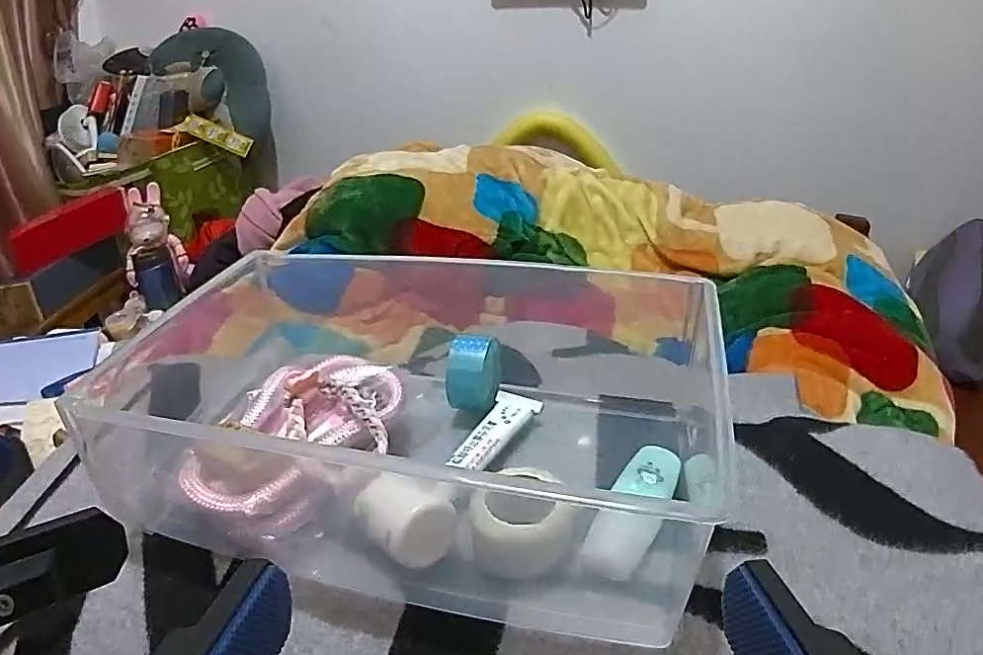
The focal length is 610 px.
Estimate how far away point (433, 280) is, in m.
0.307
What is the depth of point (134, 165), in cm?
138.8
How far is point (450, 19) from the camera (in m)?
1.438
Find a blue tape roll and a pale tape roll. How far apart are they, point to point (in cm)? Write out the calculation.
Blue tape roll: pixel (473, 374), depth ≈ 29.4 cm
Pale tape roll: pixel (523, 535), depth ≈ 17.7 cm
Offset in the image plane ≈ 5.7 cm
Depth offset = 29.4 - 17.7 = 11.7 cm
Total distance = sqrt(offset in the image plane^2 + depth offset^2) = sqrt(5.7^2 + 11.7^2) = 13.0 cm
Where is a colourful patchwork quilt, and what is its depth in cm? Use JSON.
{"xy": [813, 303], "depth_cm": 62.4}
